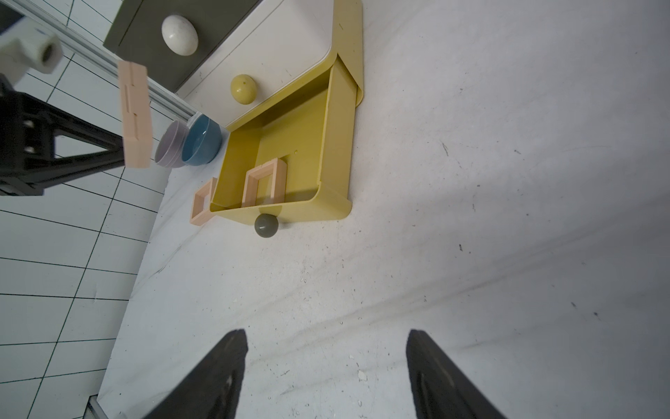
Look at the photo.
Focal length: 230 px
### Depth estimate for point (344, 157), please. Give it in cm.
25.9 centimeters

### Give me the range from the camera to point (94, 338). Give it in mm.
531 millimeters

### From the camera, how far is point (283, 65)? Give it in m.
0.250 meters

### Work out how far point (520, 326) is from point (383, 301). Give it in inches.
3.7 inches

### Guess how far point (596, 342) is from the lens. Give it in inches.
5.2 inches

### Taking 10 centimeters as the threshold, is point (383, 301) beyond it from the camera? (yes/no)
Yes

